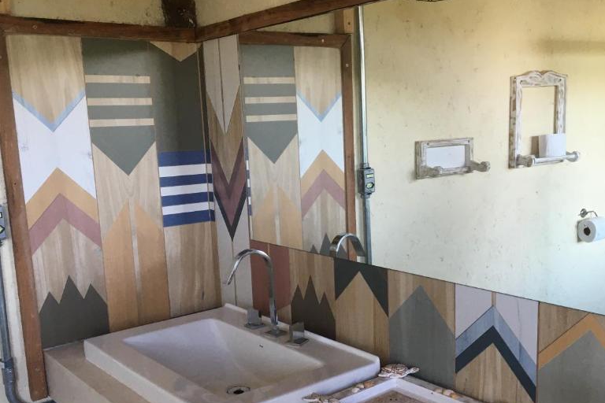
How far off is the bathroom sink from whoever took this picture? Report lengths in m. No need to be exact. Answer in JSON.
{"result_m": 2.3}
